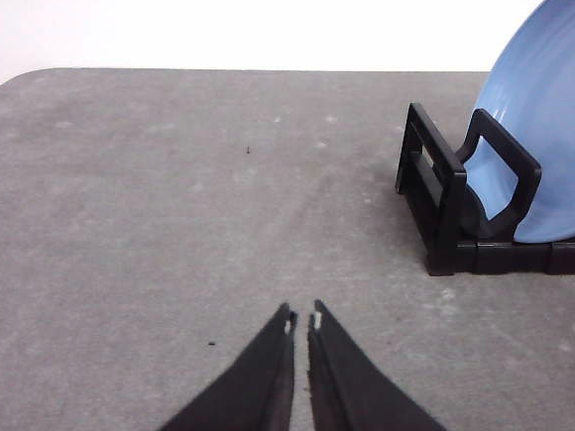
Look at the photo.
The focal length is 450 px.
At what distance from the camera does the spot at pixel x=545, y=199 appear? The depth is 0.314 m.
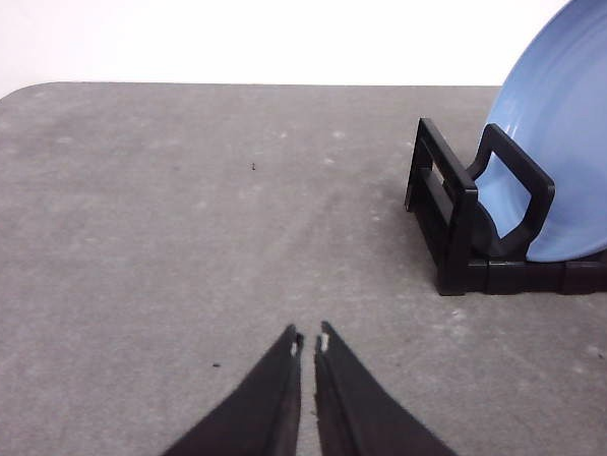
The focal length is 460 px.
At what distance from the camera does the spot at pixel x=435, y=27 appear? The depth is 0.657 m.
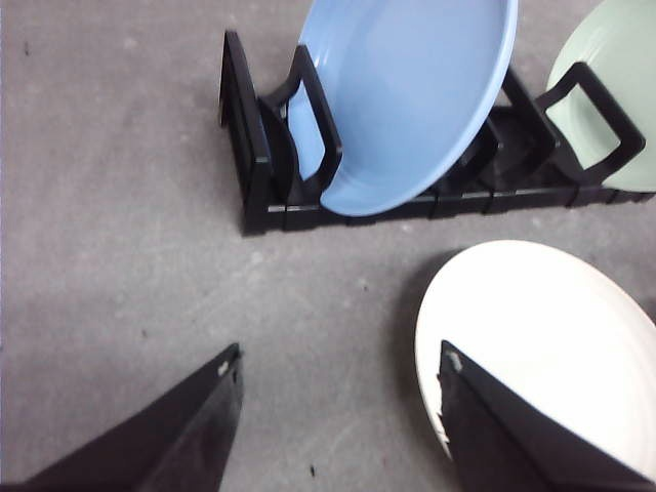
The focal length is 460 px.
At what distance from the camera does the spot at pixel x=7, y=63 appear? The depth is 0.360 m.
